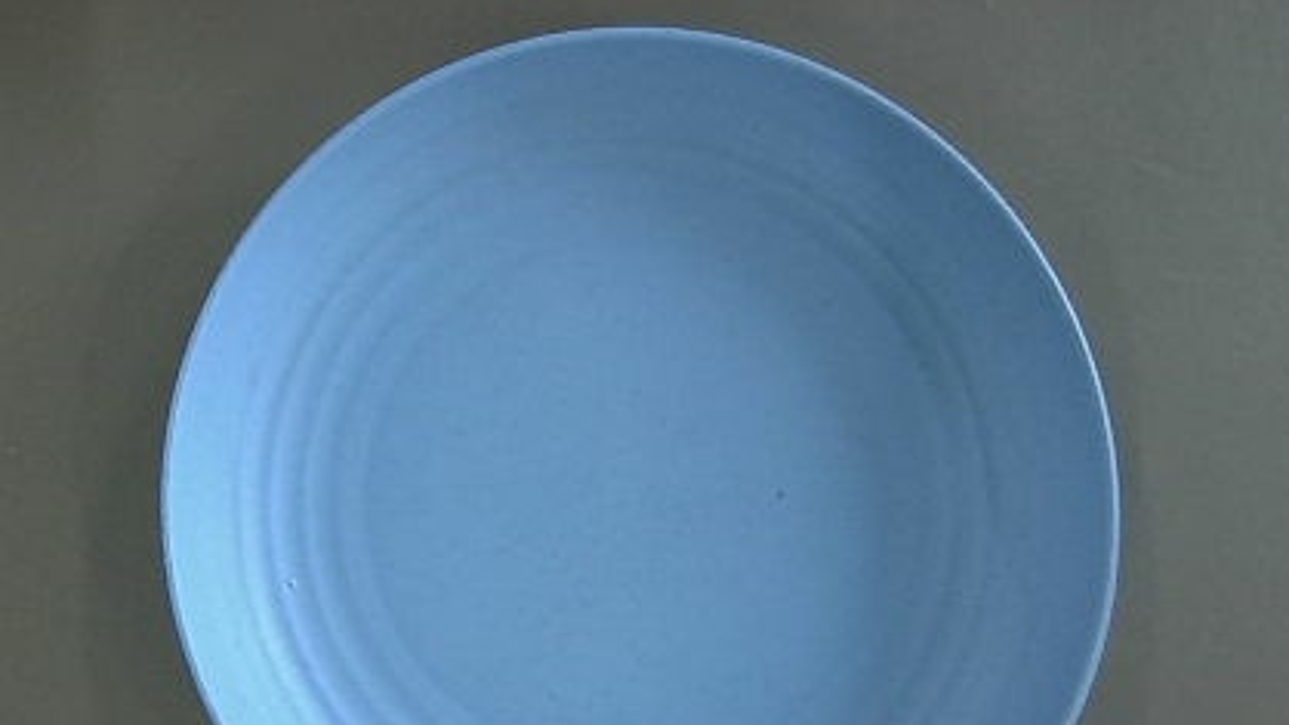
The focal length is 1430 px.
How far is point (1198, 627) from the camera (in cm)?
36.5
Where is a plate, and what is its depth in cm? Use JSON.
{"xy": [639, 451], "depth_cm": 36.2}
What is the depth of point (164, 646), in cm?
35.8
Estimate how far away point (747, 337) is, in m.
0.36
